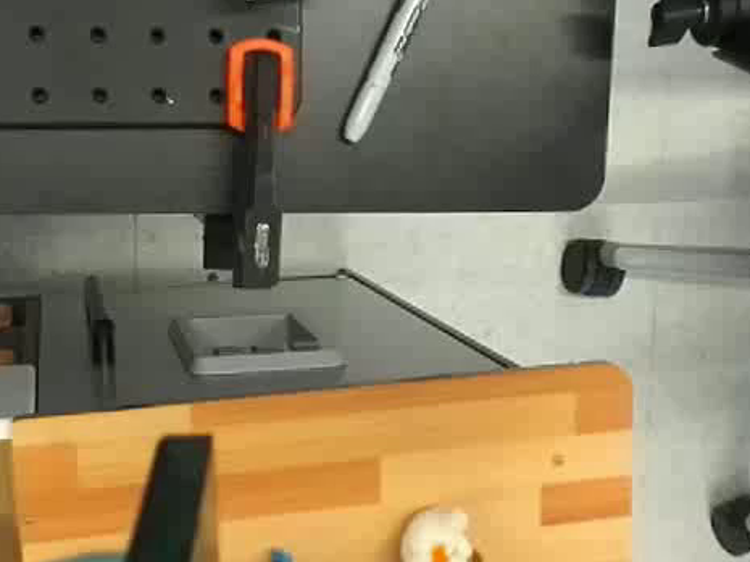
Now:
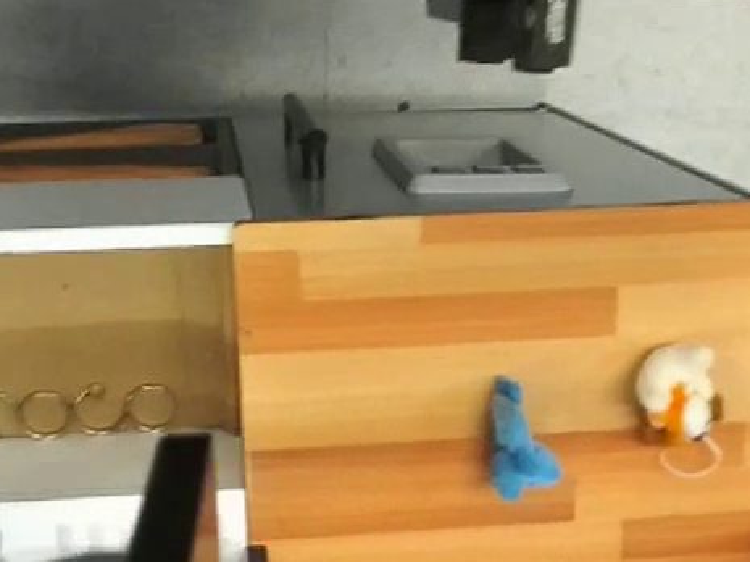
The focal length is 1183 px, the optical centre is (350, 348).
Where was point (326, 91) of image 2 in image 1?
[137, 266]
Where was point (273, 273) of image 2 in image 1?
[51, 465]
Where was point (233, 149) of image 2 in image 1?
[36, 332]
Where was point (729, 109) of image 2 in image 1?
[516, 266]
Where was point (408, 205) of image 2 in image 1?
[190, 388]
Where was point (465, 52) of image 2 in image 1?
[204, 264]
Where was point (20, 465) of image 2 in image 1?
out of view
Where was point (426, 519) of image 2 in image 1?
out of view
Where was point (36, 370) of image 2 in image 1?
out of view
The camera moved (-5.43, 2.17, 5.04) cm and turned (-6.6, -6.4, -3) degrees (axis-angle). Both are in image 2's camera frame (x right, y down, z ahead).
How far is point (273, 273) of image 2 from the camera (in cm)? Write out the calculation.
In image 1: (51, 465)
Lens distortion: small
Corrected for the turn = (51, 465) rotated by (6.6, 6.4, 3) degrees = (187, 315)
Disparity in x = 187 - 273 = -86 px
Pixels from centre = 187 - 350 = -163 px
Depth = (focal length * move right - pixels from centre * move ahead) / disparity = (1183 * (-5.43) - (-163) * 5.04) / (-86) = (-6423.69 - (-821.52)) / (-86) = -5602.17 / (-86) = 65.1 cm
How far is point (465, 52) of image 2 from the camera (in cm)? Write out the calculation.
In image 1: (204, 264)
Lens distortion: small
Corrected for the turn = (204, 264) rotated by (6.6, 6.4, 3) degrees = (344, 122)
Disparity in x = 344 - 465 = -121 px
Pixels from centre = 344 - 350 = -6 px
Depth = (focal length * move right - pixels from centre * move ahead) / disparity = (1183 * (-5.43) - (-6) * 5.04) / (-121) = (-6423.69 - (-30.24)) / (-121) = -6393.45 / (-121) = 52.8 cm
